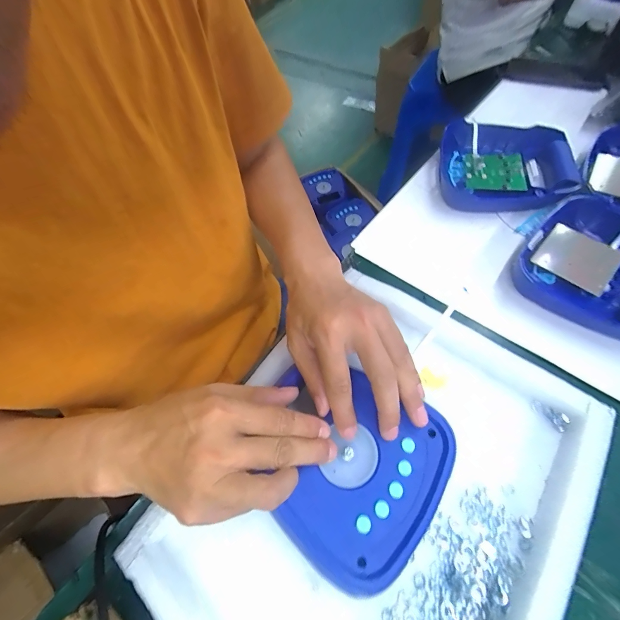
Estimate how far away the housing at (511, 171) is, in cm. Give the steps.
Opposite edges: (438, 166), (580, 174)
Physical span ~ 21.7 cm
Apparent span = sqrt((580 - 438)**2 + (174 - 166)**2) = 142 px
Focal length ~ 320 px
Distance from the camera = focal length * physical span / apparent span = 320 * 21.7 / 142 = 48.9 cm
